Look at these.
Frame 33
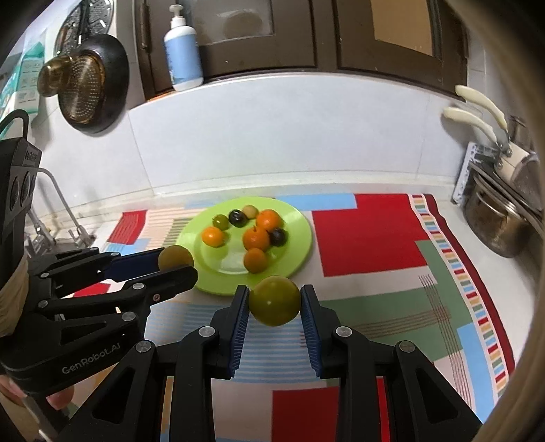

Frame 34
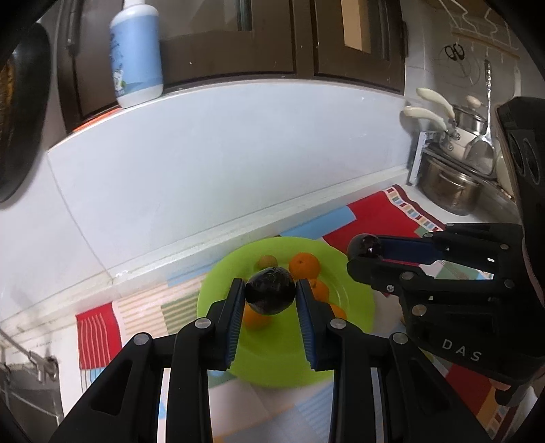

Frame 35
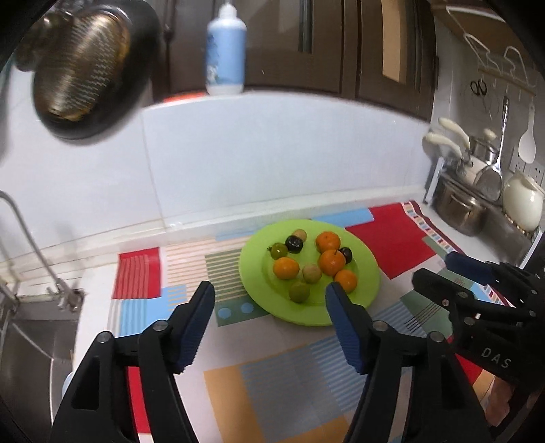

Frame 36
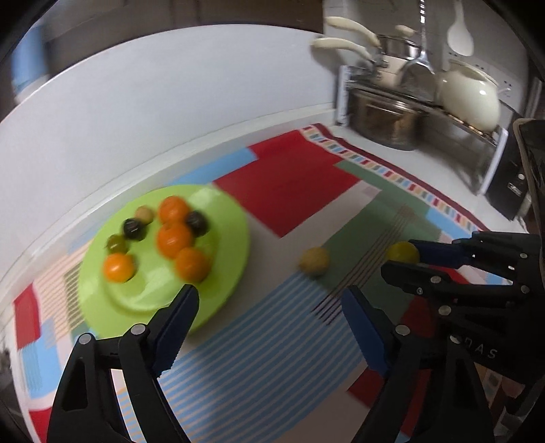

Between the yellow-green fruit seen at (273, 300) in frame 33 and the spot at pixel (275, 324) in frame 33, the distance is 17 millimeters.
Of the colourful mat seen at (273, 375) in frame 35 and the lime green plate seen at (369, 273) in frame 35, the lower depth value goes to the colourful mat.
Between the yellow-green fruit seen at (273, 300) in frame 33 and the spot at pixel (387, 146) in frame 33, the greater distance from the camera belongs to the spot at pixel (387, 146) in frame 33.
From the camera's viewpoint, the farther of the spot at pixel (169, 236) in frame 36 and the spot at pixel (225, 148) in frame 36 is the spot at pixel (225, 148) in frame 36.
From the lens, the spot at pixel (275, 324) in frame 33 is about 107 millimeters away.
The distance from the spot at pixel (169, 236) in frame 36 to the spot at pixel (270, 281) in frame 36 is 105 millimeters.
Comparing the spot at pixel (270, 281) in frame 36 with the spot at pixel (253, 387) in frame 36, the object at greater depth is the spot at pixel (270, 281) in frame 36.
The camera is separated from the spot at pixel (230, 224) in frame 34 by 299 millimeters.
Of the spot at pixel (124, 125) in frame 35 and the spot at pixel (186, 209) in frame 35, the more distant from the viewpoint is the spot at pixel (186, 209) in frame 35.
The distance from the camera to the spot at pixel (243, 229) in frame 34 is 309 millimeters.
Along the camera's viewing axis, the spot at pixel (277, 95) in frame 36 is 339 millimeters out.
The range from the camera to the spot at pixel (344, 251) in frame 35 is 317 millimeters.
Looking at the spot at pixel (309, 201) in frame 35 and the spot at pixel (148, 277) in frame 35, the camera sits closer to the spot at pixel (148, 277) in frame 35.
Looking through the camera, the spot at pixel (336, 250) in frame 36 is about 208 millimeters away.
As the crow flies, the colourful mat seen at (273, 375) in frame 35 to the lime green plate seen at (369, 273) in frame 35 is 205 millimeters.
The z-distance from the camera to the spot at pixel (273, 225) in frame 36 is 236 millimeters.
